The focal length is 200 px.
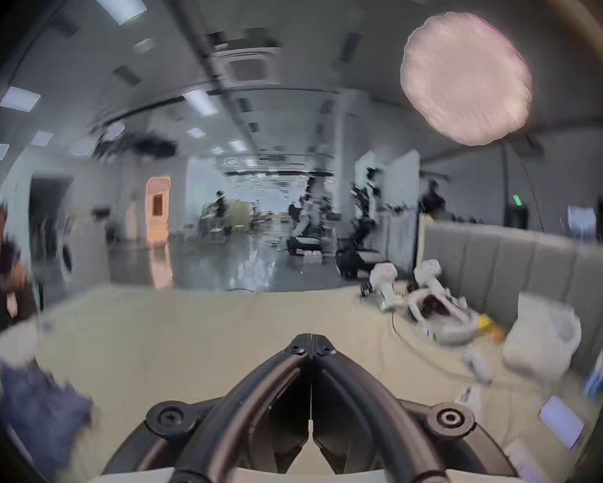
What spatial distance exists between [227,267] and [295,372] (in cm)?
348.7

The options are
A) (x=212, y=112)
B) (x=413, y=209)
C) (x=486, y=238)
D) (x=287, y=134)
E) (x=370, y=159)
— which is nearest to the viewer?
(x=486, y=238)

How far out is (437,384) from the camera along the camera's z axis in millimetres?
312

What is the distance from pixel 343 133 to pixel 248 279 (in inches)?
202.16

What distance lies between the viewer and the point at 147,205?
19.128ft

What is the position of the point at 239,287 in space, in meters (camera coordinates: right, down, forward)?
(-0.774, 0.563, 2.401)

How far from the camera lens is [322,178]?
22.574ft

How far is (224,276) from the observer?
2.83m

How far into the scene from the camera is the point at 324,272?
2910 mm

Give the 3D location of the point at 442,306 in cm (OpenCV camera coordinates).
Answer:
(53.3, 24.7, 61.6)

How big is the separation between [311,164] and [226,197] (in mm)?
3196

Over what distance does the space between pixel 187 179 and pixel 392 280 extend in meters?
7.17

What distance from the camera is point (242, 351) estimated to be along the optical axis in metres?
0.50

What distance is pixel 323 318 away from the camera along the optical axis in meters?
0.70

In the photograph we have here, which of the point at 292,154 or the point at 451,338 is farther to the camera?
the point at 292,154

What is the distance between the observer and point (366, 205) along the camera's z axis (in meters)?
2.57

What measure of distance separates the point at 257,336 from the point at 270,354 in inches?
4.16

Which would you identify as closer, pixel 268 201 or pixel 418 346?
pixel 418 346

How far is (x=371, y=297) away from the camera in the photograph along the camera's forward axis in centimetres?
85.6

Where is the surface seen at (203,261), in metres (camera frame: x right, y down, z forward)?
(-1.952, 0.395, 3.726)

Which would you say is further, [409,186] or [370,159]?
[370,159]

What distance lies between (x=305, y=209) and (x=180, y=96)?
407.7 centimetres

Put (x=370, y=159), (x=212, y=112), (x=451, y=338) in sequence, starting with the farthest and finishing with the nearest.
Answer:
(x=212, y=112)
(x=370, y=159)
(x=451, y=338)
